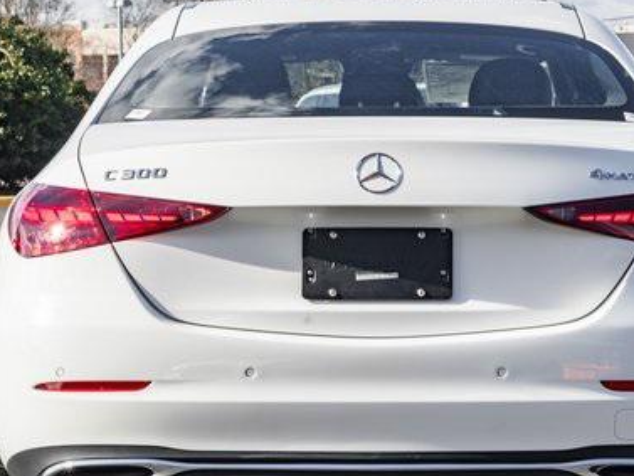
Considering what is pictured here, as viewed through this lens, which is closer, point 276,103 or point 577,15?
point 276,103

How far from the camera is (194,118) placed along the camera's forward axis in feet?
14.9

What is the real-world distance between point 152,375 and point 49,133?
67.8 ft

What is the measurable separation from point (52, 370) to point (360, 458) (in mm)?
776

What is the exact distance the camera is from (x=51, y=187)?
4.35 m

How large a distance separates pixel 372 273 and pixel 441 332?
0.22 meters

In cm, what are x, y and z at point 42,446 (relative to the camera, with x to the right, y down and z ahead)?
(-67, 51, 425)

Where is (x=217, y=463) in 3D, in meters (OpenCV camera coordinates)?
(-0.24, 0.54, 4.16)

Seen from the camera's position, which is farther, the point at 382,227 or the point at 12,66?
the point at 12,66

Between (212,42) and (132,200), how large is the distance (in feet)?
3.49

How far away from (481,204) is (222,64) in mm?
1155

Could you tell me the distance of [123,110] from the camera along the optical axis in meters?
4.78

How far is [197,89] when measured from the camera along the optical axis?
4822 millimetres

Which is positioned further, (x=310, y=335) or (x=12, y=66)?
(x=12, y=66)

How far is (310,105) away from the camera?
4.73 m

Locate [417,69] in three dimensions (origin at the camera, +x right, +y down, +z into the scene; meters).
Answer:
(0.30, -0.50, 5.19)

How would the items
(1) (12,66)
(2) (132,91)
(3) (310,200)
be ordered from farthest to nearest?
(1) (12,66) → (2) (132,91) → (3) (310,200)

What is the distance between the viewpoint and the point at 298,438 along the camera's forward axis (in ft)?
13.5

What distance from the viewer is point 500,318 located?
4.13 metres

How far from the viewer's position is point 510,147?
4.18m

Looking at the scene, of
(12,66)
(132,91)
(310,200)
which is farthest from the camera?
(12,66)

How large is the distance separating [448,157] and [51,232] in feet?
3.27

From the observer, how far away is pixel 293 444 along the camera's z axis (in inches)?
162
